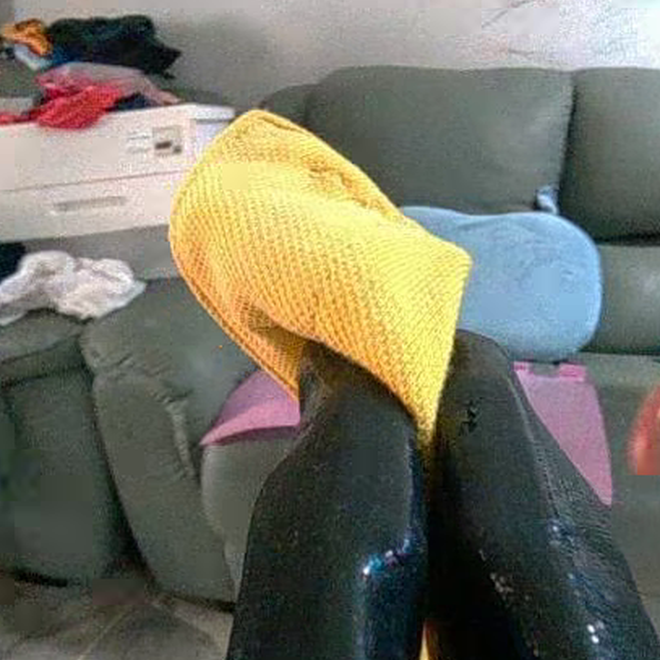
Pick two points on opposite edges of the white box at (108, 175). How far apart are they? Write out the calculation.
Actual span ~ 22.5 cm
Opposite edges: (103, 116), (116, 258)
Apparent span = sqrt((116 - 103)**2 + (258 - 116)**2) = 143 px
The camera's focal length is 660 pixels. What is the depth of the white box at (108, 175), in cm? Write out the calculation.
Depth = focal length * actual span / apparent span = 660 * 22.5 / 143 = 103.8 cm
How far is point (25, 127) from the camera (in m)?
1.039
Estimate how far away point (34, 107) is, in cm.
107.0
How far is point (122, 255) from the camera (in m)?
1.069
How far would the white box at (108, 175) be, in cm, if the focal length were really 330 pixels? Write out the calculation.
Depth = focal length * actual span / apparent span = 330 * 22.5 / 143 = 51.9 cm
